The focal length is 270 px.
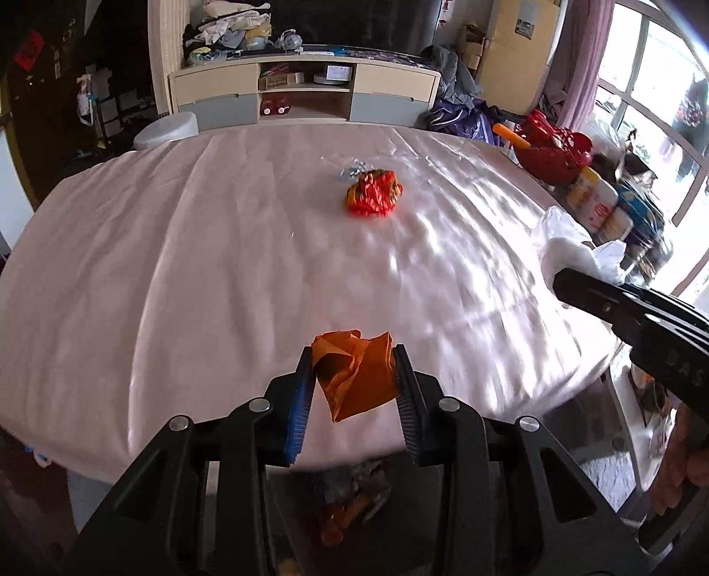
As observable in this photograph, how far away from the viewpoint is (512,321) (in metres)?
0.223

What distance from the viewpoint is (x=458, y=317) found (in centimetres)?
21.9

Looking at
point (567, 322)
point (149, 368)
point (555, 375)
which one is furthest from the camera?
point (567, 322)

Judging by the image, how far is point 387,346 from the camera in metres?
0.120

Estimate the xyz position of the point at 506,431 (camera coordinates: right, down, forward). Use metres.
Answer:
(0.047, 0.045, 0.066)

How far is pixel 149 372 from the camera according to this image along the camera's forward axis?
0.150 metres

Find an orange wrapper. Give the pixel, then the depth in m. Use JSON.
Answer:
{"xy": [355, 379], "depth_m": 0.110}

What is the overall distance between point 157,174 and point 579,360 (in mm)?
590

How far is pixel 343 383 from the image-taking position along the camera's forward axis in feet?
0.360

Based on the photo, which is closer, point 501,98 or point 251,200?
point 251,200

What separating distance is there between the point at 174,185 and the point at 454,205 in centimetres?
37.3

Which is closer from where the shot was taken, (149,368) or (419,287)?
(149,368)

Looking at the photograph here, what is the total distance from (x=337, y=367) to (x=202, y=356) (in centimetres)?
11.8

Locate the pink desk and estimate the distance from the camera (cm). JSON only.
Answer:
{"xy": [177, 244], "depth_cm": 22.8}

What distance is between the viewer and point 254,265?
0.739 ft

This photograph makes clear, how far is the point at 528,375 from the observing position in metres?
0.190

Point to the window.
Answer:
(643,89)

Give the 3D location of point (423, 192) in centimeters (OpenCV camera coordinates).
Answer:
(8.9, -12.2, 33.6)

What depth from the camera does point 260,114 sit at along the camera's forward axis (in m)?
1.253

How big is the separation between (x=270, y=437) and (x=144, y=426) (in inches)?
5.74
